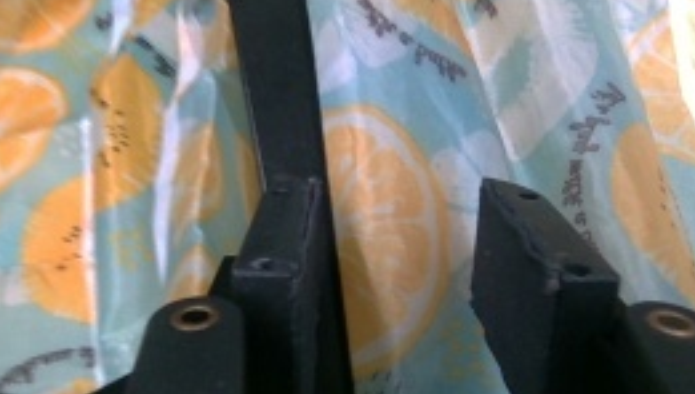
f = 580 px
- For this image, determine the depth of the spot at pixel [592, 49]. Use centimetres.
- Roughly 18.1 centimetres
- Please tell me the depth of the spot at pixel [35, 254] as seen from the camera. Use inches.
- Roughly 6.7 inches
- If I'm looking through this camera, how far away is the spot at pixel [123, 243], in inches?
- Roughly 6.5 inches
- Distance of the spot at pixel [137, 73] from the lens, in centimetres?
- Roughly 17.9 centimetres
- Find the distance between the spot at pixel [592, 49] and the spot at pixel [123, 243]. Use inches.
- Roughly 6.1 inches
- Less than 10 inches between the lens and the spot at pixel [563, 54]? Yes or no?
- Yes
